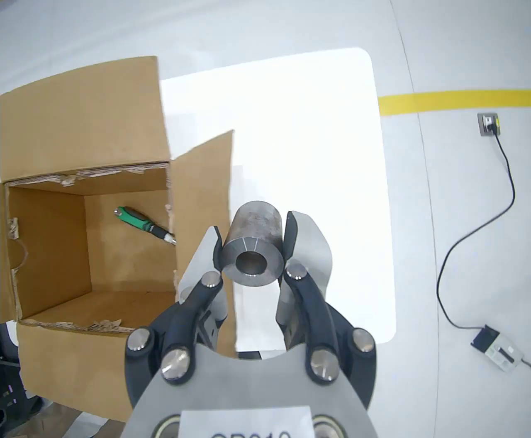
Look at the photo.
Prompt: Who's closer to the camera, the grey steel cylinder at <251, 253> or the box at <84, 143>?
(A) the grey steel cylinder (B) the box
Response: (A)

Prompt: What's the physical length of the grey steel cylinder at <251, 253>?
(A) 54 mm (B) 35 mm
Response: (A)

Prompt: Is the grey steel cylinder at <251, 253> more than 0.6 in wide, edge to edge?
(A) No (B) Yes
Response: (B)

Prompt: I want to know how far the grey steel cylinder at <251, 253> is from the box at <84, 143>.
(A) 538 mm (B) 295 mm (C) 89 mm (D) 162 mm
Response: (B)

